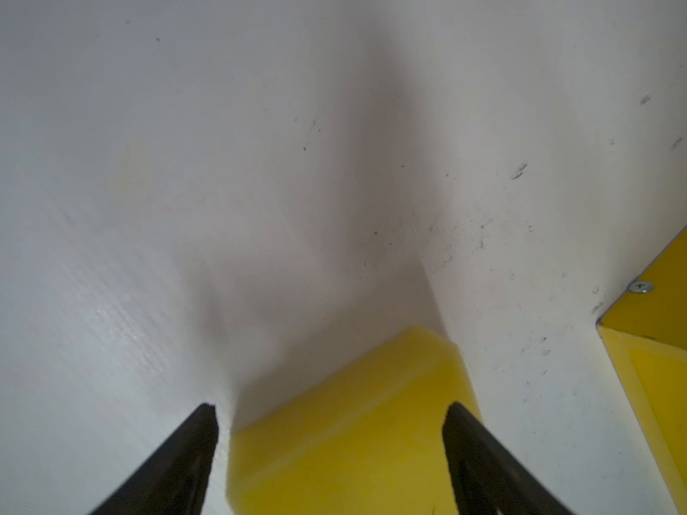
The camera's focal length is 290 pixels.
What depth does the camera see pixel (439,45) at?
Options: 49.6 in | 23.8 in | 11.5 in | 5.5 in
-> 5.5 in
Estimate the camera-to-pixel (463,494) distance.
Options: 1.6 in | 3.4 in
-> 3.4 in
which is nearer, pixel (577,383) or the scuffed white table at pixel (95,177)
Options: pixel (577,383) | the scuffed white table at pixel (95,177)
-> the scuffed white table at pixel (95,177)
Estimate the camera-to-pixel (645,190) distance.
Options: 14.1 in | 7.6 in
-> 7.6 in
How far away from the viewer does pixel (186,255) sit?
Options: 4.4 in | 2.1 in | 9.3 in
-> 4.4 in
